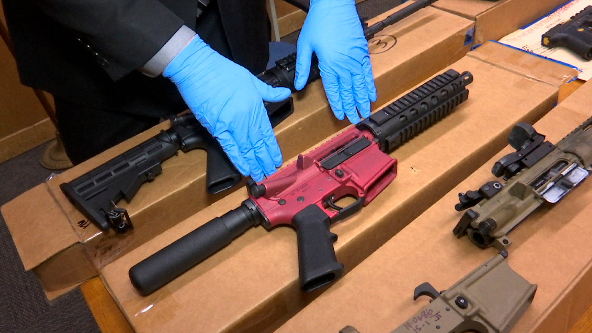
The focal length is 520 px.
- quick q: the cardboard box at column 524, row 63 farther from cam than the blue nitrile glove at column 229, row 106?
- yes
- What depth would a depth sensor at the camera report for the shirt cuff at column 167, row 52? Roughly is fine.
- 72 cm
- Of the pistol grip of handgun at column 315, row 249 and the spot at pixel column 475, row 28, which one is farther from the camera?
- the spot at pixel column 475, row 28
- Find the depth of the spot at pixel column 351, row 229. Roughly is fine.
- 69 cm
- In three-dimensional space, how far apart are the shirt cuff at column 167, row 52 and the cardboard box at column 524, row 63? Roughly is fine.
- 60 cm
- Tell me how far it is between the blue nitrile glove at column 229, row 106 and the pistol grip of handgun at column 315, row 249. Roughly is fine.
- 25 cm
- What distance is the spot at pixel column 62, row 256 from the camera at? Roughly is fine.
- 69 cm
- What's the distance to the spot at pixel column 131, row 50 from the camera position? Roughly is fine.
- 69 cm
